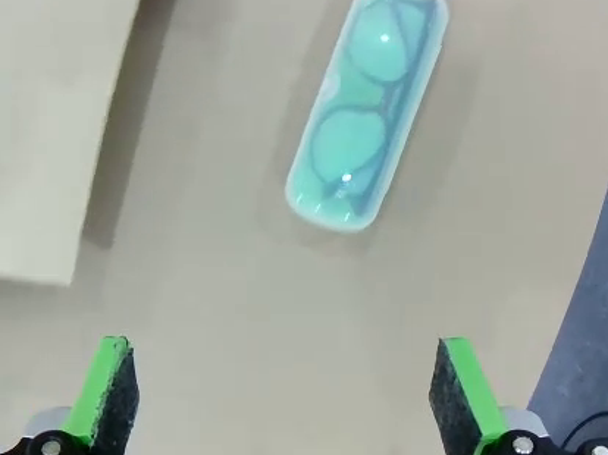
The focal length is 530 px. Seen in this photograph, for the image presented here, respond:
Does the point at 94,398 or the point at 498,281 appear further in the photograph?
the point at 498,281

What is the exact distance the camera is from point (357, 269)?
36.1 cm

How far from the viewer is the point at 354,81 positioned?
1.056ft

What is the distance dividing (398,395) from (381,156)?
0.178 meters

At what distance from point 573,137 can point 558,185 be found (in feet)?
0.121

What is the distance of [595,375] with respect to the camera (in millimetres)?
1265

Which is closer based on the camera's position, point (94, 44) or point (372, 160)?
point (94, 44)

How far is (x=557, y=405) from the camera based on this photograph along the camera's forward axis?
4.208 feet

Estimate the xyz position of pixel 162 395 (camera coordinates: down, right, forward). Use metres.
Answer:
(0.127, -0.106, 0.378)

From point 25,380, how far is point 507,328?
37.8cm

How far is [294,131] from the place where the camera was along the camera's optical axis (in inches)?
13.58

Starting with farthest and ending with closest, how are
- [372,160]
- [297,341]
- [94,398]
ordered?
[297,341]
[372,160]
[94,398]

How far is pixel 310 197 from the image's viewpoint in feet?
1.094

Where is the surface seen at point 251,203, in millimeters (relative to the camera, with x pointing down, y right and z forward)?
(-16, -35, 353)

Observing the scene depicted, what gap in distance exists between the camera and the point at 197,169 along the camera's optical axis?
34.9cm

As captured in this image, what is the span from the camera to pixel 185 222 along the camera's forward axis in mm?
355

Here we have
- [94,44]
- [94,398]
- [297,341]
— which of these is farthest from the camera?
[297,341]

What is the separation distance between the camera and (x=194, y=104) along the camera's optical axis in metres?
0.342

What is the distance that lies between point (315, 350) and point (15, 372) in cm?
24.3

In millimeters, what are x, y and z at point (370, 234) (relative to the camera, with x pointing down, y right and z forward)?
(4, 45, 357)

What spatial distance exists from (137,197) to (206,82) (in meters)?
0.091

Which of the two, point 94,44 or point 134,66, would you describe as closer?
point 94,44

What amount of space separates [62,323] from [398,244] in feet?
0.834
